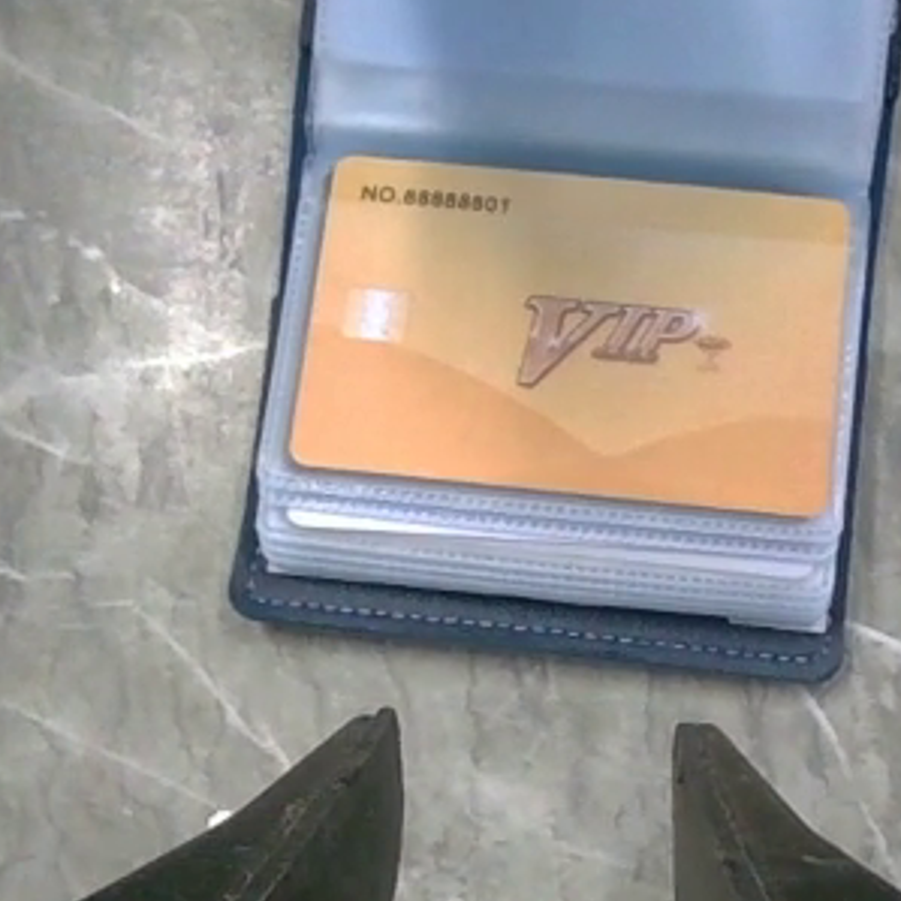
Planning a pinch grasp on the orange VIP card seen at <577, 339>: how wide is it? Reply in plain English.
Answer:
5.2 centimeters, roughly.
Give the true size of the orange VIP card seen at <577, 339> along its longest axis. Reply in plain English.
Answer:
That's around 8.6 centimeters.
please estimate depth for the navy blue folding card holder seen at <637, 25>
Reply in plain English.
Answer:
The camera is 21.5 centimeters from the navy blue folding card holder seen at <637, 25>.
